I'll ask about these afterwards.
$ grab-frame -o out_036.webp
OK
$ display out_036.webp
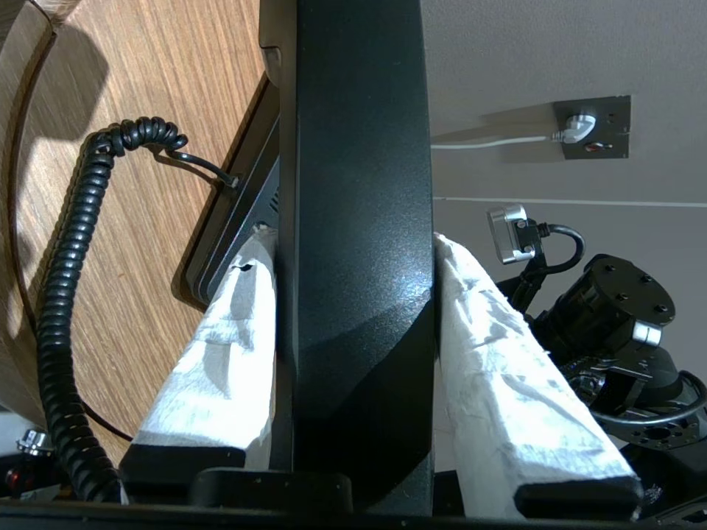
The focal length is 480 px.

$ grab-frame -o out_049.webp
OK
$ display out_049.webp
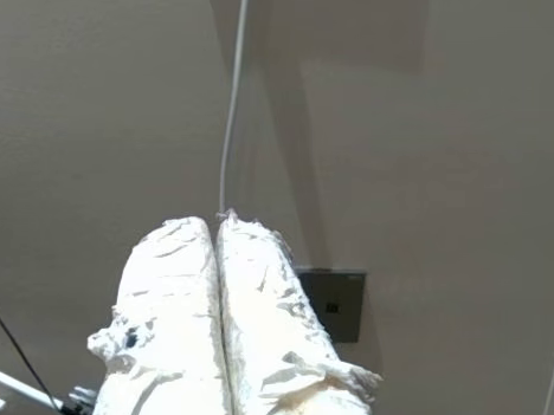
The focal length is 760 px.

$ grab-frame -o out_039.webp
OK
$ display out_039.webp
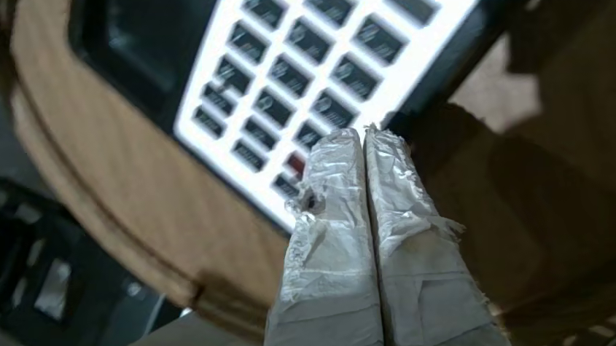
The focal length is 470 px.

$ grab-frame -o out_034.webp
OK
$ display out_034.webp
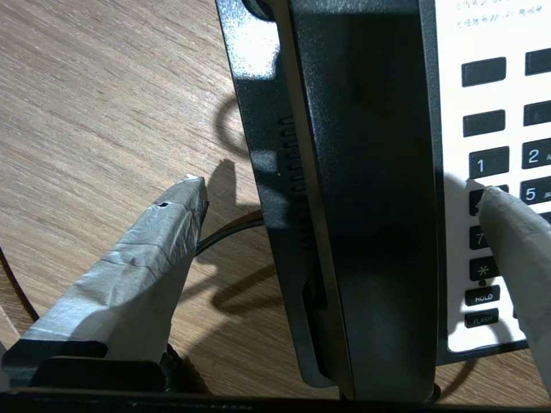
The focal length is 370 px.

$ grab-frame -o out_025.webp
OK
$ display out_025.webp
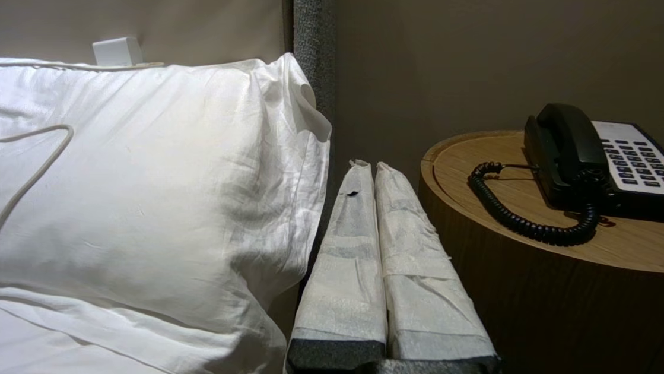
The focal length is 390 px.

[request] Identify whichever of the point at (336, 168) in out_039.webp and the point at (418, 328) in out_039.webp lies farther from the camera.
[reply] The point at (336, 168) in out_039.webp
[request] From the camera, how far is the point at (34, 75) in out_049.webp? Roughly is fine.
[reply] About 732 mm
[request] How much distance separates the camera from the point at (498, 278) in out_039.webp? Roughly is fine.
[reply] About 191 mm
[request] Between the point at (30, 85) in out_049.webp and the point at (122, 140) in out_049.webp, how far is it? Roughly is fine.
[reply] About 104 mm
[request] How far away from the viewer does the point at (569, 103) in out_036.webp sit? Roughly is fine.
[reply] About 685 mm
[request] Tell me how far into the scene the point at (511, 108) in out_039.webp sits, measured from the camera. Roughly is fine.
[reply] About 169 mm
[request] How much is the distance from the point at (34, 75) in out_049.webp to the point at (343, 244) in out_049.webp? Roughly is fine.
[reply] About 359 mm
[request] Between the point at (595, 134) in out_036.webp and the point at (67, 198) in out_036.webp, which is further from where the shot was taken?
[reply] The point at (595, 134) in out_036.webp
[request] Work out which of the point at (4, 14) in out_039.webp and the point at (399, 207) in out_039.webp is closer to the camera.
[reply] The point at (399, 207) in out_039.webp
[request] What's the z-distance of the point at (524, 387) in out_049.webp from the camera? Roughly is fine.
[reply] About 913 mm
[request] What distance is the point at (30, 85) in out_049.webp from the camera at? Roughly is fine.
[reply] About 734 mm
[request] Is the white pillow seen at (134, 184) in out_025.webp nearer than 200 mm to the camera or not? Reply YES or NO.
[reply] NO
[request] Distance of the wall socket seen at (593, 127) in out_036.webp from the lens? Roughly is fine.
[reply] About 744 mm
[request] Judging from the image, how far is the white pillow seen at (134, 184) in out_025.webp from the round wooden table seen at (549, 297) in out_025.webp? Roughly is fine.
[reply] About 415 mm
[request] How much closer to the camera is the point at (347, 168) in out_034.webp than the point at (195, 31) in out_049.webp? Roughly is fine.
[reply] 618 mm
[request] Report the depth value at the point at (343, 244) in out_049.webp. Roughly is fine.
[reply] About 826 mm
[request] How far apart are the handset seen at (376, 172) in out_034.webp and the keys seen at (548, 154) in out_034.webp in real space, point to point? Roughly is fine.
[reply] About 70 mm
